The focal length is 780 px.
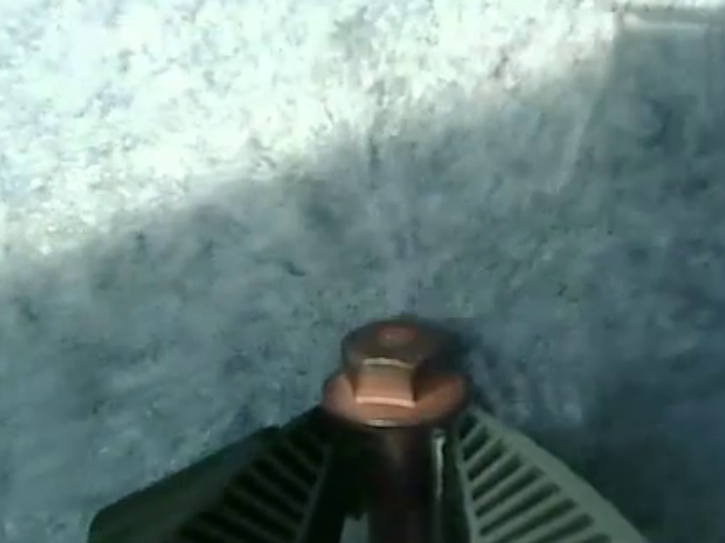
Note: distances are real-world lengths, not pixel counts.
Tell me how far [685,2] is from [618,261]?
0.036 meters

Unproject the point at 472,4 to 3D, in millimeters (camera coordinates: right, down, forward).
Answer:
(14, -34, 99)

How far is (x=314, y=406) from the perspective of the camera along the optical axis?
4.95 inches

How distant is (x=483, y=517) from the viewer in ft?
0.313

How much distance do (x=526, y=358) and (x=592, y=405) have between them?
0.014 m

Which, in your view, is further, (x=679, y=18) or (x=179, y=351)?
(x=179, y=351)

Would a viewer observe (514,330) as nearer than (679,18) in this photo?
No

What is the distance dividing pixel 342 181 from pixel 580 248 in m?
0.035

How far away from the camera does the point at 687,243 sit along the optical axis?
109mm

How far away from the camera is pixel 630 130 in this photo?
0.339 ft

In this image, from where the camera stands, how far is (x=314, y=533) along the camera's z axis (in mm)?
99

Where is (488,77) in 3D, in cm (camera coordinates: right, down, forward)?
(1.7, -2.5, 10.2)

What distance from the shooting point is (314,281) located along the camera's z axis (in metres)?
0.118

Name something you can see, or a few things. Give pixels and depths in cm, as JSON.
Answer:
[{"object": "bolt", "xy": [392, 379], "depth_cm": 10.9}, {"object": "carpet", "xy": [696, 221], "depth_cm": 10.7}]

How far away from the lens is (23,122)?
0.369 feet

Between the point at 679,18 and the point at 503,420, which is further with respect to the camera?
the point at 503,420

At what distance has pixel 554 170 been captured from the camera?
0.107 meters

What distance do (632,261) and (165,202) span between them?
0.223ft
